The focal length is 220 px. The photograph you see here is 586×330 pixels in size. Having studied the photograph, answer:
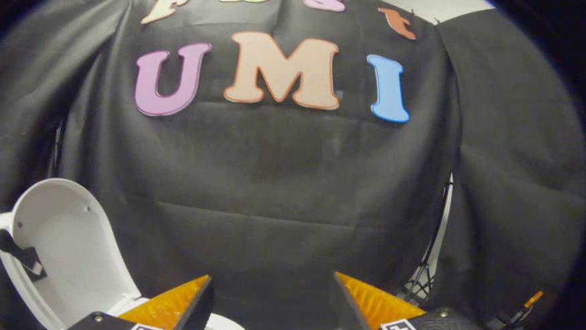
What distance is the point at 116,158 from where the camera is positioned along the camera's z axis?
0.61 meters

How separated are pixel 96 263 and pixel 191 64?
0.76m

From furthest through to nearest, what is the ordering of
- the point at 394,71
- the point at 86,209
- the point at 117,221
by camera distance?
1. the point at 394,71
2. the point at 117,221
3. the point at 86,209

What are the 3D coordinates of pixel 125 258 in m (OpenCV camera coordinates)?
(-0.643, 0.385, 0.591)

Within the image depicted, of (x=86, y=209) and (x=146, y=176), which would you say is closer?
(x=86, y=209)

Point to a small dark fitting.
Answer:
[19,256]

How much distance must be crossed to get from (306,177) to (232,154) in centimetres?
23.1

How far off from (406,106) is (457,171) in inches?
14.28

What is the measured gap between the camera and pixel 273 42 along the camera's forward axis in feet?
2.12

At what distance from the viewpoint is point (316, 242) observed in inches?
25.18

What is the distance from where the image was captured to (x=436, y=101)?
0.73 metres

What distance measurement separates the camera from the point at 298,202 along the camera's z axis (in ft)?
2.11

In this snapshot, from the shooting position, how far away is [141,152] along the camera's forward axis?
618 millimetres

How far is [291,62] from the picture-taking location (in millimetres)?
652

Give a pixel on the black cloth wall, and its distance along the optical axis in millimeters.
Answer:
(274,214), 634 millimeters

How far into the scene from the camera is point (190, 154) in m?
0.63

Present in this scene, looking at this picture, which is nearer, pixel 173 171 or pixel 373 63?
pixel 173 171

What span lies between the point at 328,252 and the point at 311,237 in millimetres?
82

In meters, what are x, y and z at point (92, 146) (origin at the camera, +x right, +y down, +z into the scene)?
(-0.741, -0.122, 0.572)
